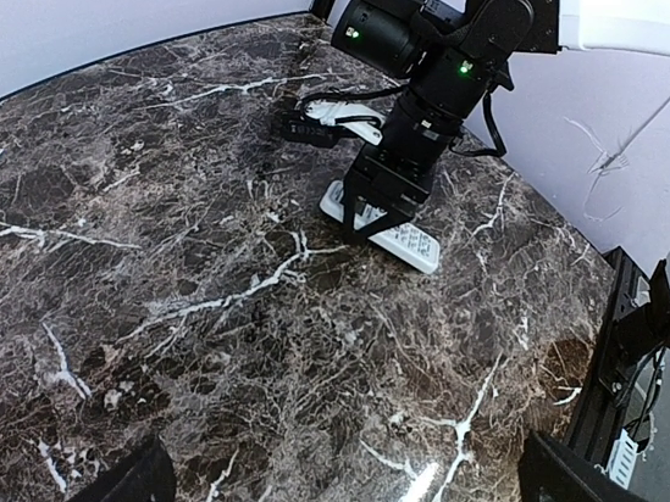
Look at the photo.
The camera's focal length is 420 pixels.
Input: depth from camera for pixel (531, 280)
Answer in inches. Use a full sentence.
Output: The distance between the lens and pixel (531, 280) is 19.0 inches.
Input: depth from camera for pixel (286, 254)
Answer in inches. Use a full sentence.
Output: The distance between the lens and pixel (286, 254) is 15.1 inches.
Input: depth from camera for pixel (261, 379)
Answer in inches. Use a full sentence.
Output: The distance between the lens and pixel (261, 379) is 12.3 inches.
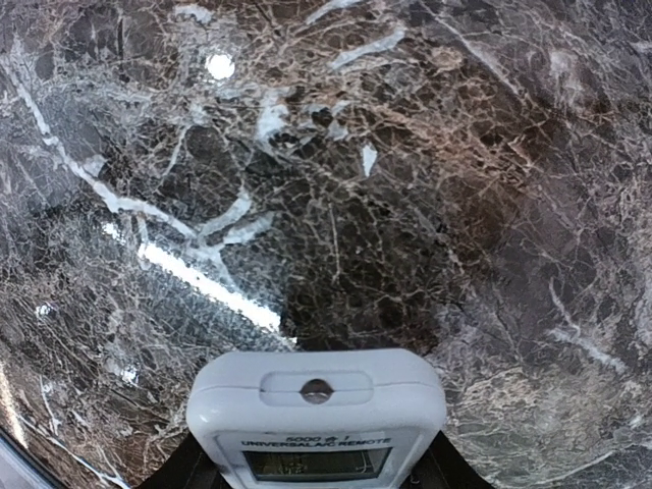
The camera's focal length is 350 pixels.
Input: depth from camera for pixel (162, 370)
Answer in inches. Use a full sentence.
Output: The distance between the lens and pixel (162, 370) is 5.4 inches.
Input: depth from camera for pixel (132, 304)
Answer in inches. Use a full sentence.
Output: The distance between the lens and pixel (132, 304) is 5.1 inches.
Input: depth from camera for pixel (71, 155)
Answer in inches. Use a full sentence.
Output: The distance between the lens and pixel (71, 155) is 4.6 inches.
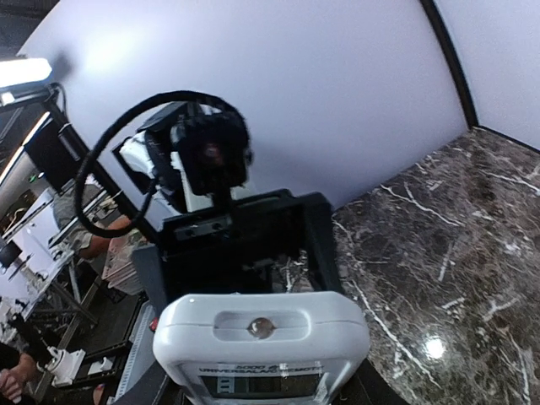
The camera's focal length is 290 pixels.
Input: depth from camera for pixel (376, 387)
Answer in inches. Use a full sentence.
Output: The distance between the lens and pixel (376, 387) is 2.4 inches.
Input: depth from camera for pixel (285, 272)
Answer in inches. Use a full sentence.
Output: The distance between the lens and pixel (285, 272) is 26.7 inches.
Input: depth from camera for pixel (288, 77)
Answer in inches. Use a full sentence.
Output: The distance between the lens and pixel (288, 77) is 25.5 inches.
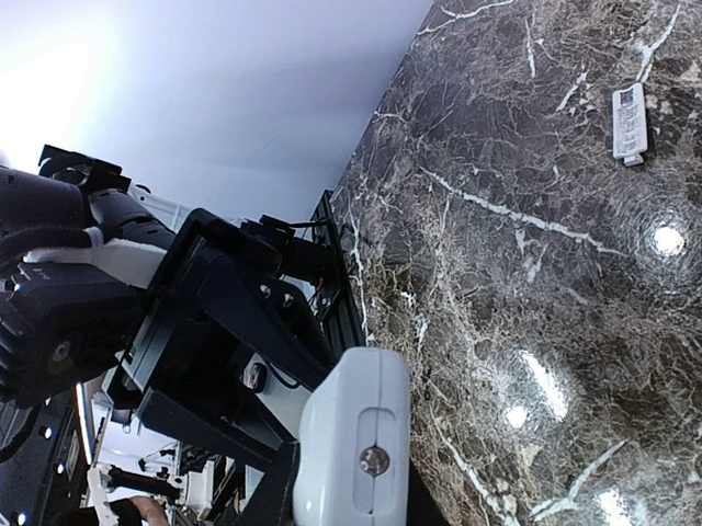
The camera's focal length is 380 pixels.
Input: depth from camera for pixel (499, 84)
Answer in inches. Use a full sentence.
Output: The distance between the lens and pixel (499, 84) is 12.2 inches.
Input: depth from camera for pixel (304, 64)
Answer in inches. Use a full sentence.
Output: The distance between the lens and pixel (304, 64) is 23.2 inches.
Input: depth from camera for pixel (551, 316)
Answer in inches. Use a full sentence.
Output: The distance between the lens and pixel (551, 316) is 8.0 inches.
